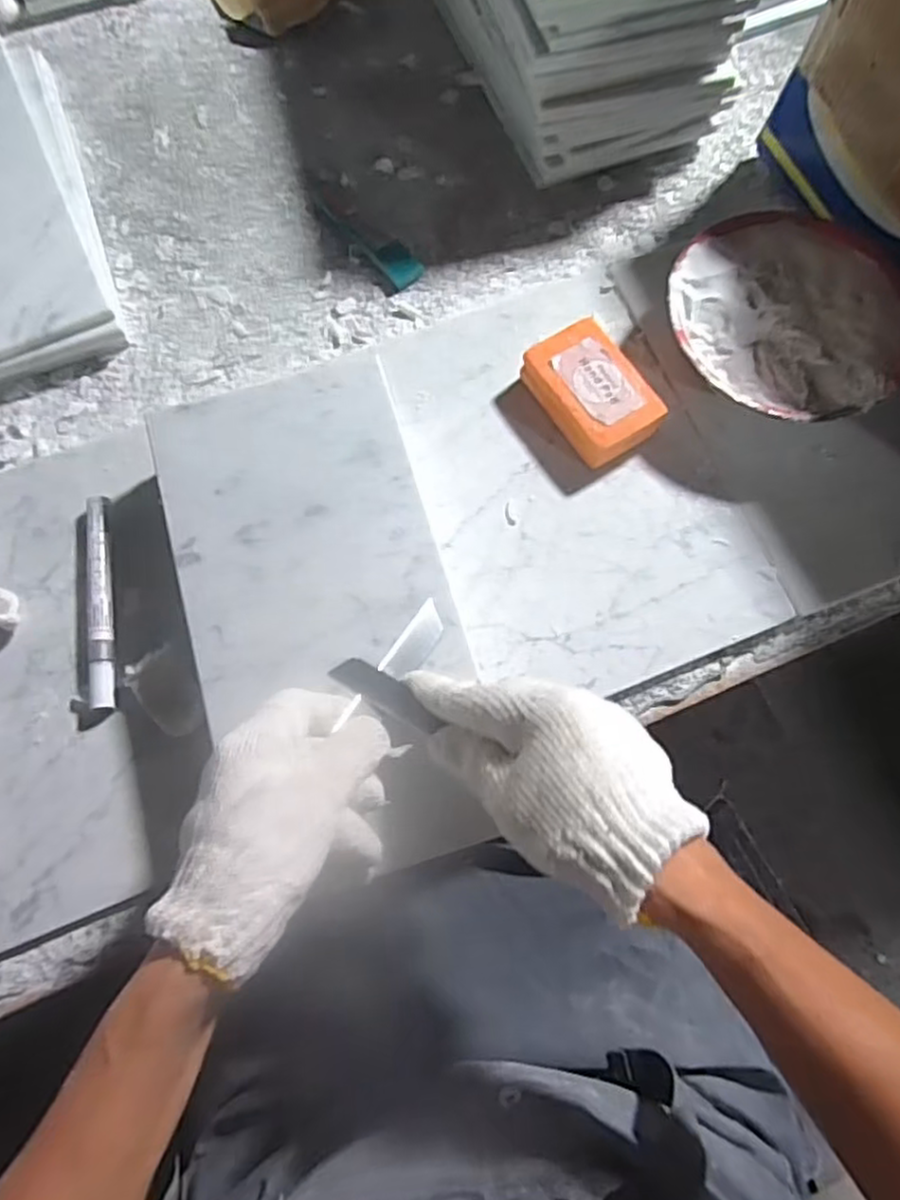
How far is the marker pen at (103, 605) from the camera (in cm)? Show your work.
Edges: (96, 497), (101, 714)
Physical size across the view ≈ 14.2 cm
Apparent size = √((101 − 96)² + (714 − 497)²) = 217 px
Focal length ≈ 710 px
Depth = focal length × physical size ÷ apparent size = 710 × 14.2 ÷ 217 = 46.5 cm
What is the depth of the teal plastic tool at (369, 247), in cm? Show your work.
Edges: (320, 202), (410, 288)
Physical size across the view ≈ 9.9 cm
Apparent size = √((410 − 320)² + (288 − 202)²) = 124 px
Depth = focal length × physical size ÷ apparent size = 710 × 9.9 ÷ 124 = 56.7 cm
